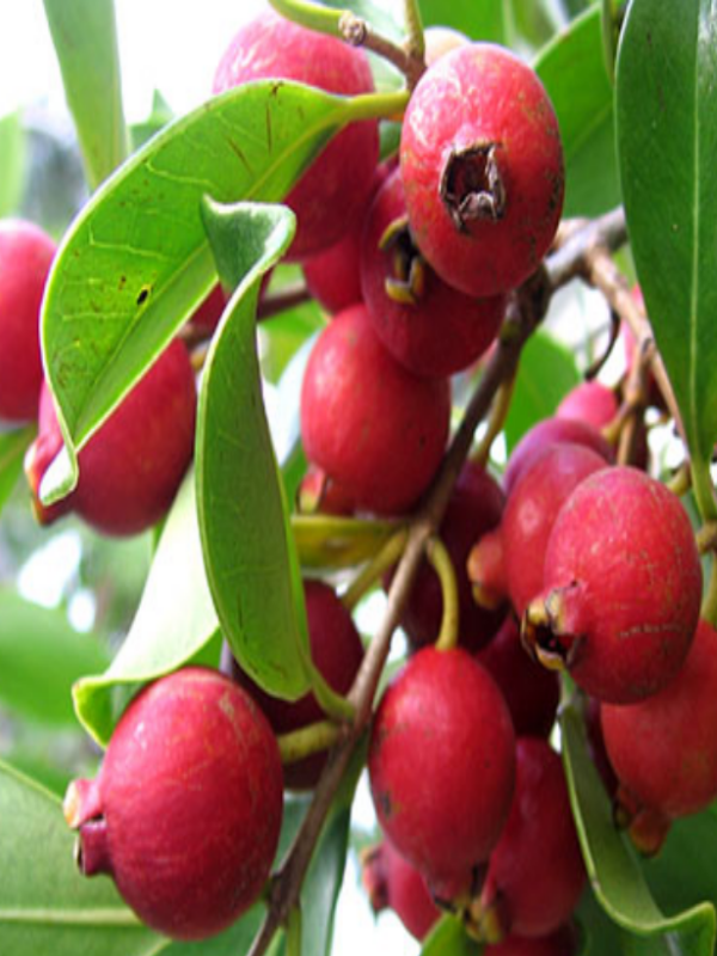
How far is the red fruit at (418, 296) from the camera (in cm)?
16.2
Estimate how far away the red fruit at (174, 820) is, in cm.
14.0
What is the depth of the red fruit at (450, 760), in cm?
15.0
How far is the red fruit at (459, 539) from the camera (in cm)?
18.0
